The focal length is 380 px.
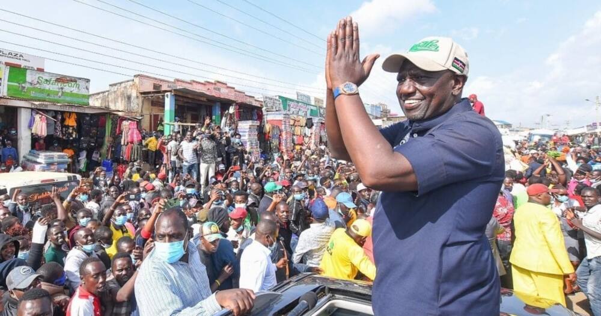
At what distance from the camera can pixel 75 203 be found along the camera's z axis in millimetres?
6801

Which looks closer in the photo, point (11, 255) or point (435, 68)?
point (435, 68)

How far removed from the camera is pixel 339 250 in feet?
13.1

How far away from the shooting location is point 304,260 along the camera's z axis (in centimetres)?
489

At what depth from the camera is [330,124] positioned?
1.37 m

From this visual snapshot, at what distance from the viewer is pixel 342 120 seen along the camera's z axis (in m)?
1.15

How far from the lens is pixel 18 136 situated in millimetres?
11234

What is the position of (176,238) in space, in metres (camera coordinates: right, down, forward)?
(-0.85, 0.55, 2.61)

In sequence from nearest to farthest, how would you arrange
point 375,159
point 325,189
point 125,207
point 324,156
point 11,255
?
point 375,159
point 11,255
point 125,207
point 325,189
point 324,156

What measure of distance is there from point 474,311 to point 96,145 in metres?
14.6

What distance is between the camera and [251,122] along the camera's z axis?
16.7 m

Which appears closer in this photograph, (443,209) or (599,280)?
(443,209)

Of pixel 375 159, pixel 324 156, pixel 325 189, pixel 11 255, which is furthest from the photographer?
pixel 324 156

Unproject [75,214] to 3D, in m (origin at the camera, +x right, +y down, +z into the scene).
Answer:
(-3.79, 0.95, 6.41)

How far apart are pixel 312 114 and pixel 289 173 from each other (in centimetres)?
1435

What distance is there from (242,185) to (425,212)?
9.30m

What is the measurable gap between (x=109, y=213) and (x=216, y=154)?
715 cm

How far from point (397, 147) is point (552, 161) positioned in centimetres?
944

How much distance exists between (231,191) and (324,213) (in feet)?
16.9

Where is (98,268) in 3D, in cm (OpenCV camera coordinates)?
(-171, 94, 323)

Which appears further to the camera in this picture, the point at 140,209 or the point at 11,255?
the point at 140,209

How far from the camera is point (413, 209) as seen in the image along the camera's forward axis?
1181 mm

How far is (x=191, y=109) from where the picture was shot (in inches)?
714
